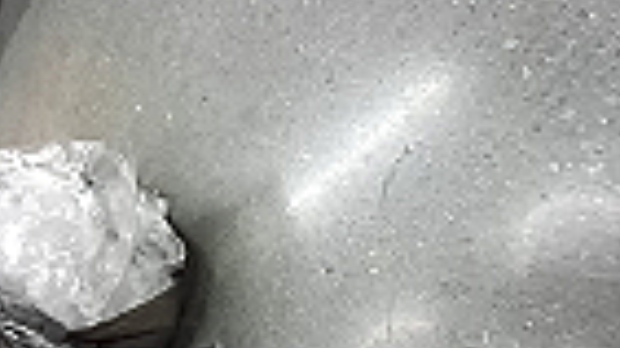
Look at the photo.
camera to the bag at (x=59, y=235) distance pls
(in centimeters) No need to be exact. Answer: 35 centimeters
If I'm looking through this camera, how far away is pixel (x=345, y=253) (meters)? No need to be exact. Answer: 0.32 meters
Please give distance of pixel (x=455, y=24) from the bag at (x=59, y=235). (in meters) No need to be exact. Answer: 0.38 meters
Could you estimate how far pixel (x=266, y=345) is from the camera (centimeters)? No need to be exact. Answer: 35 centimeters
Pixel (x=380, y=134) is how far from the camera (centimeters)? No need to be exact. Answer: 32 centimeters
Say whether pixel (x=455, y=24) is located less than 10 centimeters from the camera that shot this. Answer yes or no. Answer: no
